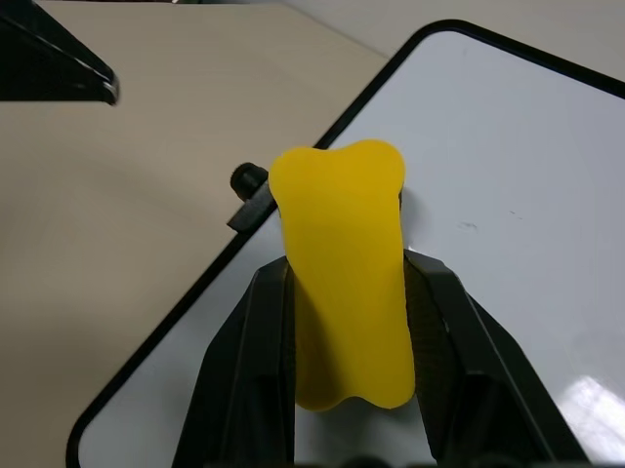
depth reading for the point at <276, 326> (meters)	0.071
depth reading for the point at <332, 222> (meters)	0.094
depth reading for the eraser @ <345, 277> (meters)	0.091
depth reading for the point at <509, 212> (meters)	0.109
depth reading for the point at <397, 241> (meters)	0.092
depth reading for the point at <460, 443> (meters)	0.068
